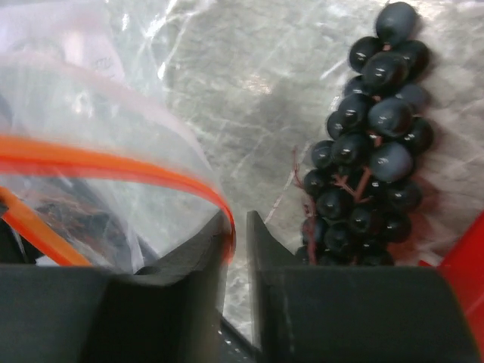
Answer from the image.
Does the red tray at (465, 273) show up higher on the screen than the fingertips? no
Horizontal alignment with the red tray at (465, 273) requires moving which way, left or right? right
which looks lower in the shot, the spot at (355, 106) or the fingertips the fingertips
